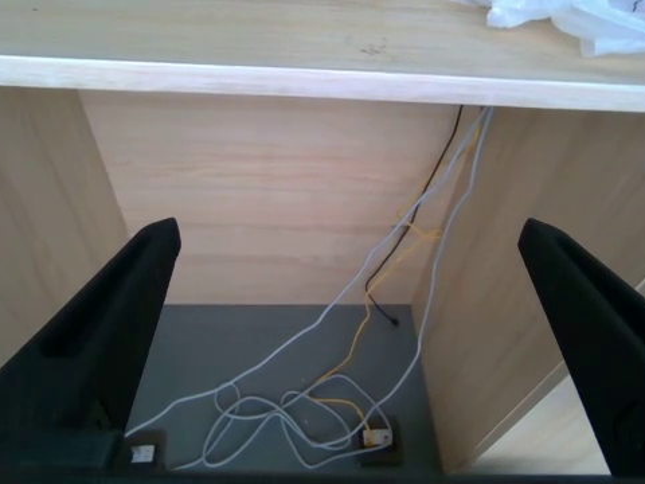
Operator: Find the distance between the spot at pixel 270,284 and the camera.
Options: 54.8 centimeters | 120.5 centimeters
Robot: 120.5 centimeters
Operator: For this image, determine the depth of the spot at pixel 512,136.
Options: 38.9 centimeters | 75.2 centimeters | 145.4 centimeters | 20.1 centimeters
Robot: 75.2 centimeters
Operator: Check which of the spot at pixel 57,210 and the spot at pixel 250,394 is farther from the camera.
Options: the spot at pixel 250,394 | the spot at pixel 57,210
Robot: the spot at pixel 250,394
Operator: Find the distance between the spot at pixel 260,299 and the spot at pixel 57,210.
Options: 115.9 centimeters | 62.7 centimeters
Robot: 62.7 centimeters
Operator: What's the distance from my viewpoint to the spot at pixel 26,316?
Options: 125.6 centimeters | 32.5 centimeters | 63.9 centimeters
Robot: 63.9 centimeters
